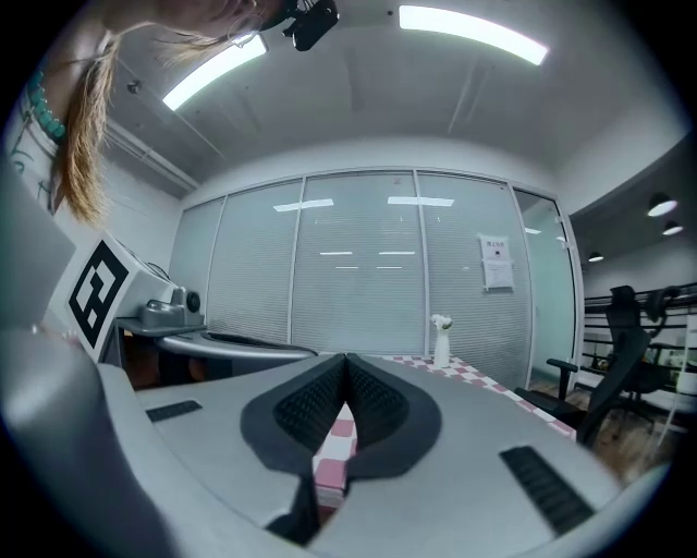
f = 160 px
- Along the viewing direction, how far away is the spot at pixel <284, 210>?
A: 1.48 m B: 0.27 m C: 0.48 m D: 0.84 m
- A: 1.48 m
- I'm trying to figure out if the spot at pixel <296, 317> or the spot at pixel <319, 165> is closer to the camera. Which?
A: the spot at pixel <296, 317> B: the spot at pixel <319, 165>
- A: the spot at pixel <296, 317>
- What's the z-distance of the spot at pixel <392, 125> from the camera?
A: 0.72 m B: 1.03 m C: 1.48 m D: 2.12 m
- C: 1.48 m
- Please report the distance between the lens and the spot at pixel <340, 184>.
A: 0.83 m B: 0.47 m C: 1.44 m
- C: 1.44 m
- Which is the more faraway one, the spot at pixel <390, 131> or the spot at pixel <411, 315>?
A: the spot at pixel <411, 315> B: the spot at pixel <390, 131>
- B: the spot at pixel <390, 131>
